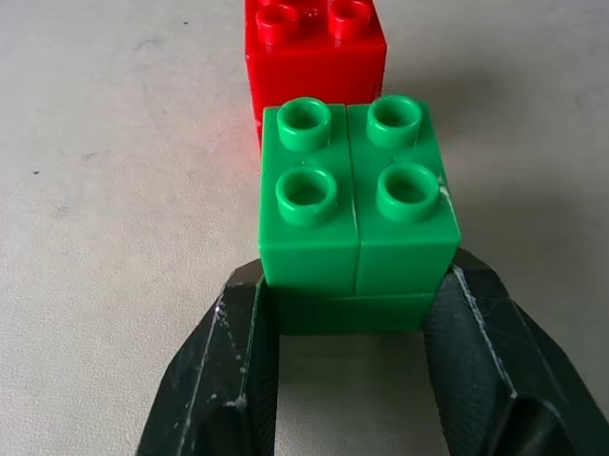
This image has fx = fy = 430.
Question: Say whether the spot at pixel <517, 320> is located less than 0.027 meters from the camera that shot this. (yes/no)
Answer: no

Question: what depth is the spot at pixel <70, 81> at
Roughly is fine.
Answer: 15 centimeters, roughly.

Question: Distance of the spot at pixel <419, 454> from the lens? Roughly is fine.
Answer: It's about 8 centimeters away.

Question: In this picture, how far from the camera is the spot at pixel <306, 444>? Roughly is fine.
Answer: 8 centimeters, roughly.

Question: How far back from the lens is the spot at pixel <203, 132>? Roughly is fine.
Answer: Close to 13 centimeters.

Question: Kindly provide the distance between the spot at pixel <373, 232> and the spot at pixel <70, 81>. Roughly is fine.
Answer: It comes to 14 centimeters.

